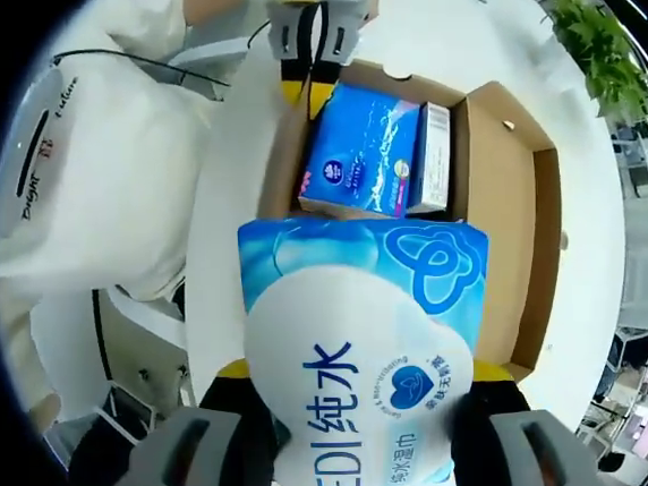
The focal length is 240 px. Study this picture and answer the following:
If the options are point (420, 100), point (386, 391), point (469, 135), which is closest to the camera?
point (386, 391)

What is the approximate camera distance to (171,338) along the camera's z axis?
0.324 metres

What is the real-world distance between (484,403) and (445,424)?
16 millimetres

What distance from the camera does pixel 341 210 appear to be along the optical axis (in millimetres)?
211

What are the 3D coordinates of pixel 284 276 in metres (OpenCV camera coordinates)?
(-0.012, 0.010, 0.069)

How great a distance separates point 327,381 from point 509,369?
10.65 inches

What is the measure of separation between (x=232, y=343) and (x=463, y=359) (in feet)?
0.831

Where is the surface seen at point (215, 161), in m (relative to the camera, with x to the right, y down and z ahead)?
(-0.133, -0.098, 0.255)

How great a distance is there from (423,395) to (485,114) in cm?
26.6

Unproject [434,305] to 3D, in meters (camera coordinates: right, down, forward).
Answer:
(0.035, 0.020, 0.068)

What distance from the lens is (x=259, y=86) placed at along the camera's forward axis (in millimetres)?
260

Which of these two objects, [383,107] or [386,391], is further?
[383,107]

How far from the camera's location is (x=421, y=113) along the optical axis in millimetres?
213

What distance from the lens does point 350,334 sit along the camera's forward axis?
6.3 centimetres

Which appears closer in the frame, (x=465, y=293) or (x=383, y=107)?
(x=465, y=293)

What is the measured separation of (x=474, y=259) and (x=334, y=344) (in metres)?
0.056

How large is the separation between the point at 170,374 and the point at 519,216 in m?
1.398

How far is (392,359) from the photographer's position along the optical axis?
6.0cm

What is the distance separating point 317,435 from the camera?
0.194 feet

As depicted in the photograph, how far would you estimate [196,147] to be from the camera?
0.270m

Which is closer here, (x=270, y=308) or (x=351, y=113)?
(x=270, y=308)

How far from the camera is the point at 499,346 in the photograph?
0.196m

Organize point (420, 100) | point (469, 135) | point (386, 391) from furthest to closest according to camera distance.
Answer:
point (420, 100)
point (469, 135)
point (386, 391)
